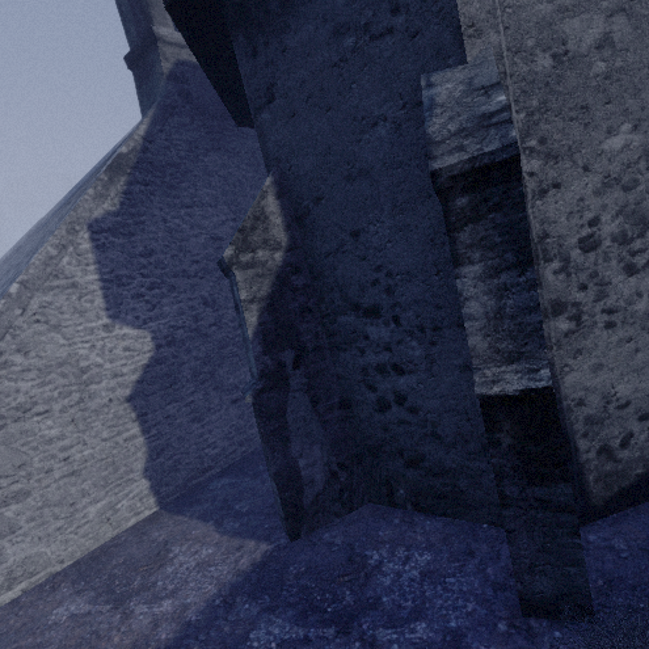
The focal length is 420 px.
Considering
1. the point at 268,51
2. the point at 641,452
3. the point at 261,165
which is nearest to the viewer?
the point at 641,452

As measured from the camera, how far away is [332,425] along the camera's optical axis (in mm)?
6097

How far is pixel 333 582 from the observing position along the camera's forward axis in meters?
4.76

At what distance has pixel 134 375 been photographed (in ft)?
27.2

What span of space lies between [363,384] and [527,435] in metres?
2.70

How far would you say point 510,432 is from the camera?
11.3 feet

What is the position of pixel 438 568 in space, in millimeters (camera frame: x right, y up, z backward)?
(1307, -2788, -4522)

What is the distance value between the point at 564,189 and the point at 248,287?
3829 mm

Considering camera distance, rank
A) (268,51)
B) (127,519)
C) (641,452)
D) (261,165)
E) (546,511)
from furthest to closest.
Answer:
(261,165), (127,519), (268,51), (641,452), (546,511)

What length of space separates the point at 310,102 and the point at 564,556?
5.57 metres

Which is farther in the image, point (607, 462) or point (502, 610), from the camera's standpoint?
point (607, 462)

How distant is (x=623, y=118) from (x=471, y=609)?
522 centimetres

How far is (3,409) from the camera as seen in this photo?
6671mm

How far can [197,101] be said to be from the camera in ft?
34.5

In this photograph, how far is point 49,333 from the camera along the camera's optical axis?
288 inches

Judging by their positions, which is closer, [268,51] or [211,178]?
[268,51]

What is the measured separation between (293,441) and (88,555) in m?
4.40

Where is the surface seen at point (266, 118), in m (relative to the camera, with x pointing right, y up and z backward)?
(-0.75, 2.72, -5.88)

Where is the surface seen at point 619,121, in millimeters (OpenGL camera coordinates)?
(3057, 2085, -4336)

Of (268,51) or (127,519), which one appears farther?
(127,519)

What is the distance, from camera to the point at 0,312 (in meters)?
6.93

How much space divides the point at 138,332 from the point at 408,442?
19.0 ft

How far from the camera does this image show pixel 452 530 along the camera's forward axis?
511cm
